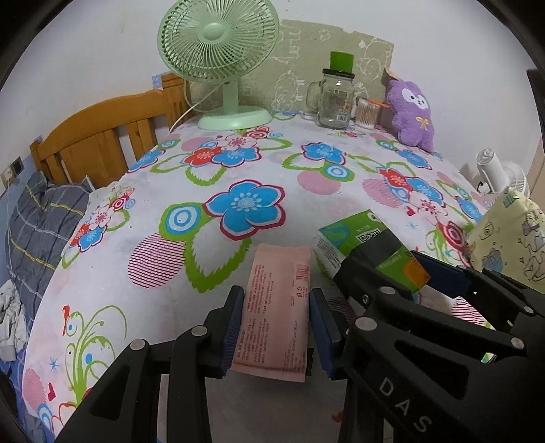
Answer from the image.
How far is the spot at pixel 387,358 away from the spot at pixel 192,341?
a) 40 mm
b) 171 mm
c) 65 mm
d) 105 mm
c) 65 mm
How much more distant than the spot at pixel 387,358 is the spot at pixel 217,407?
a) 101 mm
b) 47 mm
b) 47 mm
The spot at pixel 279,162 — depth?
a) 581 mm
b) 276 mm
b) 276 mm
How far from the camera would you say the spot at pixel 177,125 is?
a) 226 mm
b) 464 mm
b) 464 mm
i need the depth for the spot at pixel 262,395
a) 56 mm
b) 96 mm
b) 96 mm
Is the spot at pixel 192,341 or is the spot at pixel 417,260 the farther one from the camera?
a) the spot at pixel 417,260
b) the spot at pixel 192,341
a) the spot at pixel 417,260
How far do you reckon the spot at pixel 262,395 is from the spot at pixel 217,407?
a) 16 mm
b) 5 mm
c) 28 mm
d) 9 mm
c) 28 mm
